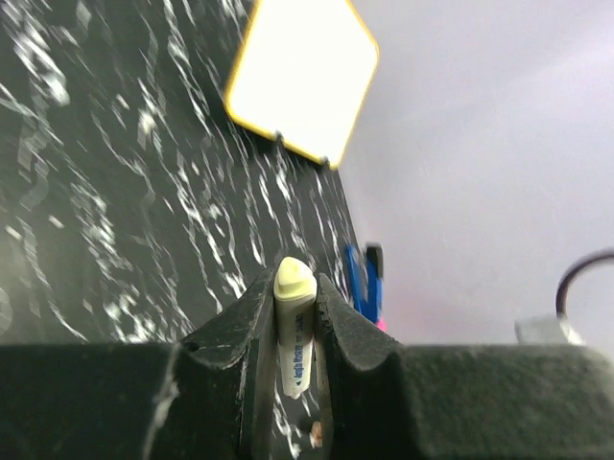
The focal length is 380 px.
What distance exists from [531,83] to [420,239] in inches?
12.71

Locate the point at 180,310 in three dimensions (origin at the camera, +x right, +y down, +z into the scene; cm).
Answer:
(-10.4, 6.8, 32.8)

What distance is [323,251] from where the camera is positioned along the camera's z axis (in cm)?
60.8

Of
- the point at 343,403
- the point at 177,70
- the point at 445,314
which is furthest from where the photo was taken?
the point at 445,314

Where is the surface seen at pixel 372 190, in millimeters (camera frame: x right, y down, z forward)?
(147, -86, 764)

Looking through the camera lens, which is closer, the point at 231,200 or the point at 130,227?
the point at 130,227

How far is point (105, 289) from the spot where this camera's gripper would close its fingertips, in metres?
0.186

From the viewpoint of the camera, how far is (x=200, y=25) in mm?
439

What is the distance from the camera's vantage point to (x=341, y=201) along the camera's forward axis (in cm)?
72.1

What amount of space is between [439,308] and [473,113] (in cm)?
37.3

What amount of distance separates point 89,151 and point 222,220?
0.494 feet

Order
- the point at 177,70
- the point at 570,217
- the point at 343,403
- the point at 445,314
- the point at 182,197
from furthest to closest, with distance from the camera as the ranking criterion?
the point at 445,314
the point at 570,217
the point at 177,70
the point at 182,197
the point at 343,403

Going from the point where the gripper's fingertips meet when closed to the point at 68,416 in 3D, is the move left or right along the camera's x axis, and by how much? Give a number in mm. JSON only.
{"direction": "left", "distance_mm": 17}

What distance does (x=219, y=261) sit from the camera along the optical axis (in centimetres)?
38.4

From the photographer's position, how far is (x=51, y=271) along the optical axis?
0.241m

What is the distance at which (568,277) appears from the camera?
64.2 centimetres

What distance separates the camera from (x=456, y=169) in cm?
69.0

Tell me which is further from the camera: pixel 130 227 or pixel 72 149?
pixel 130 227

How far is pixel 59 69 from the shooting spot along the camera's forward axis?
0.898 feet

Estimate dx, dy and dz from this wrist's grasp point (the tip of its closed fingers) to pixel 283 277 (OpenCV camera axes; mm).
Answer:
(-3, -5, -34)

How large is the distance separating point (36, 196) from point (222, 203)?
0.615ft

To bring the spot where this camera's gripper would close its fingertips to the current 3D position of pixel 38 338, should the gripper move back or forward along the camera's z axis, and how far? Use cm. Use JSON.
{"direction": "forward", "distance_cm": 7.7}

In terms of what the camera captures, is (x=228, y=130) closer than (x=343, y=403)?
No

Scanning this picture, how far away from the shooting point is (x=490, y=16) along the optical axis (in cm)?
62.6

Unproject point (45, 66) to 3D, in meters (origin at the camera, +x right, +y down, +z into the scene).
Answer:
(-0.182, -0.119, 0.265)

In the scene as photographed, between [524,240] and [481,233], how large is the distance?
0.071m

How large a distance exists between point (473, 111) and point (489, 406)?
2.403ft
